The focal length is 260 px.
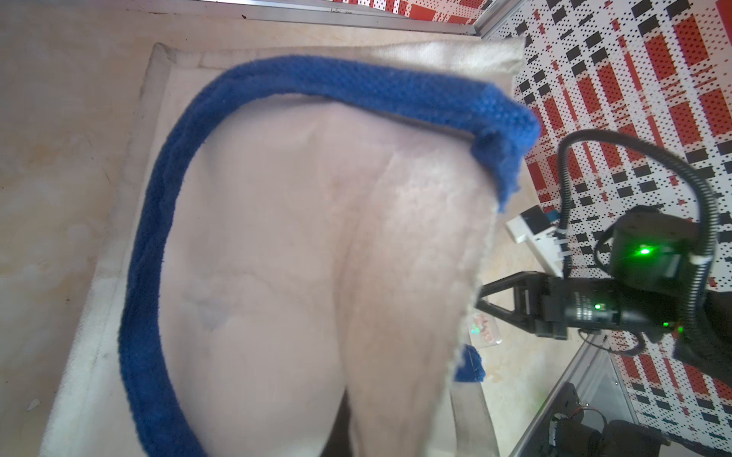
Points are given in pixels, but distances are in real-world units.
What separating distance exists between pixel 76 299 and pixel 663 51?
86.4 centimetres

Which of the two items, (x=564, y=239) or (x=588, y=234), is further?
(x=588, y=234)

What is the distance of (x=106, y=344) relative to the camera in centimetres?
22.5

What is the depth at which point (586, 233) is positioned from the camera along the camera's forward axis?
60.7 cm

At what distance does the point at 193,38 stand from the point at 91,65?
105mm

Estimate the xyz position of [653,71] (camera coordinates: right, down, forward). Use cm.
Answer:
(50.9, -25.7, 45.3)

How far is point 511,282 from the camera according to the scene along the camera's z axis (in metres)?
0.330

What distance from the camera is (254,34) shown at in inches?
13.72

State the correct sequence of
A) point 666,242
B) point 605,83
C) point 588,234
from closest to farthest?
1. point 666,242
2. point 605,83
3. point 588,234

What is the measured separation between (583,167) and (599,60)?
19.8 cm

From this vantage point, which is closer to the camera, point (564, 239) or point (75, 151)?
point (75, 151)

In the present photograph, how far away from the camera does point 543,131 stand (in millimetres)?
611

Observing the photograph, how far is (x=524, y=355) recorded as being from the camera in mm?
486

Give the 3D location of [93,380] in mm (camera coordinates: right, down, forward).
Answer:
(-233, 124, 218)

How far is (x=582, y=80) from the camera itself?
0.530 metres

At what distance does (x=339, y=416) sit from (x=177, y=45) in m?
0.402

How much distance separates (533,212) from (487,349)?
243mm

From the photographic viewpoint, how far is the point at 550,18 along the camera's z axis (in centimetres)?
54.5

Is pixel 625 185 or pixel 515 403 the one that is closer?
pixel 515 403

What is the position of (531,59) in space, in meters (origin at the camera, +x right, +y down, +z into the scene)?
(0.379, -0.358, 0.588)

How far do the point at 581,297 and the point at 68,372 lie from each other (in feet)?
1.647

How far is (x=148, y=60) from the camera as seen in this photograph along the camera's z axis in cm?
28.2

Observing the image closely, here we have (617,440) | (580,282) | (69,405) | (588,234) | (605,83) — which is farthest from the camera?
(588,234)
